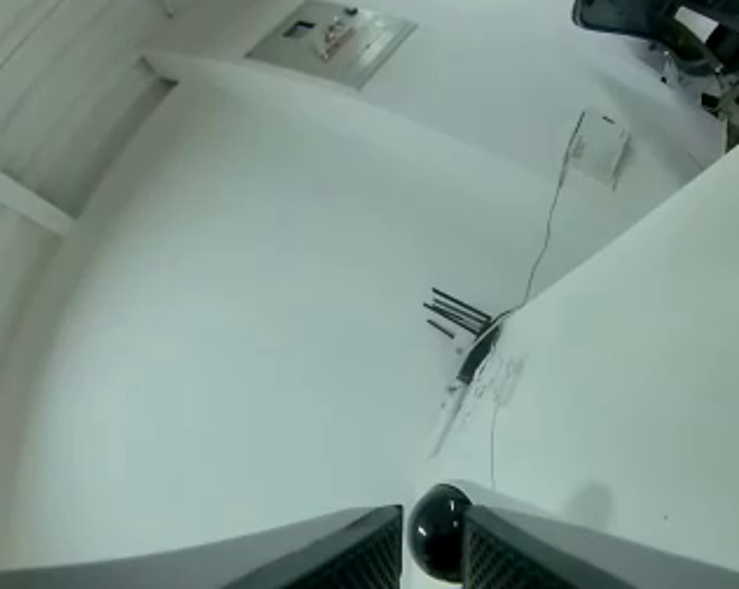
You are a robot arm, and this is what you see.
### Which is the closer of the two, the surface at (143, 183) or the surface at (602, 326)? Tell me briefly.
The surface at (602, 326) is nearer the lens.

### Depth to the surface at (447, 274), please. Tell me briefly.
Depth: 1.23 metres.

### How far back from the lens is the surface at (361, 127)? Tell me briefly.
Roughly 1.35 metres.

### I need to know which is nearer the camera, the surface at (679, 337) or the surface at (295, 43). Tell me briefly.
The surface at (679, 337) is in front.

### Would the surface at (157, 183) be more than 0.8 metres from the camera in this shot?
yes

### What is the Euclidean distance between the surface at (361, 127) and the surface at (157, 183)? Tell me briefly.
About 0.93 metres.

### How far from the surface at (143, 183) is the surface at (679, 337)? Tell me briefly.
1.90 metres

